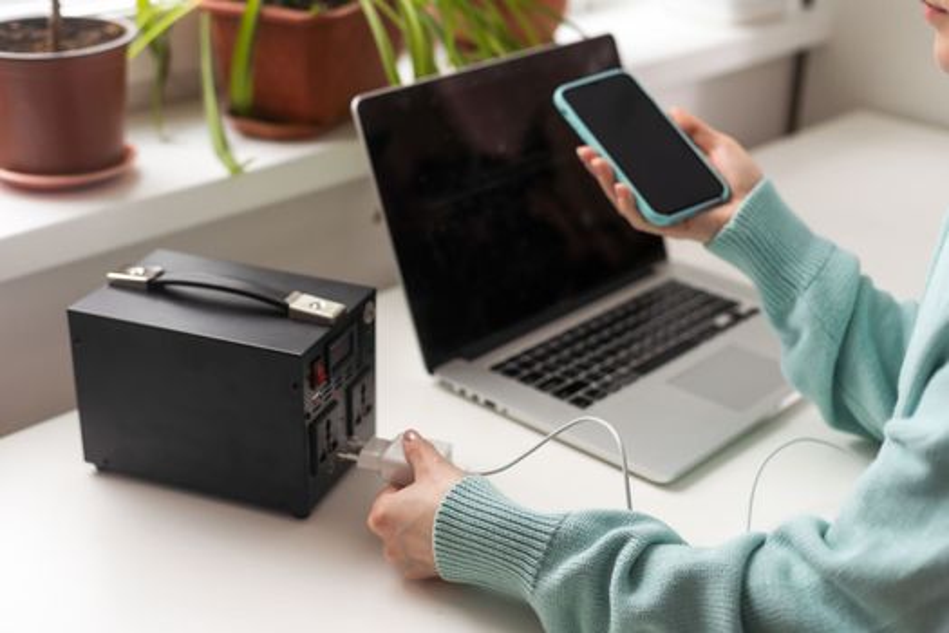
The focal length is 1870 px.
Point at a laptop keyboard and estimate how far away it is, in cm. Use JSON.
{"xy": [624, 344], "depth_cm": 155.1}
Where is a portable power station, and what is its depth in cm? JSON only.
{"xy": [225, 378], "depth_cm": 129.1}
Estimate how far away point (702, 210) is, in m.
1.454
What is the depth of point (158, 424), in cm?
132.6
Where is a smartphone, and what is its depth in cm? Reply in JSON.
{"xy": [642, 147], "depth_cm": 147.8}
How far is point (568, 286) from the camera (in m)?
1.612
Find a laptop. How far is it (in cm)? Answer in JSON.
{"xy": [555, 272], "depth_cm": 160.2}
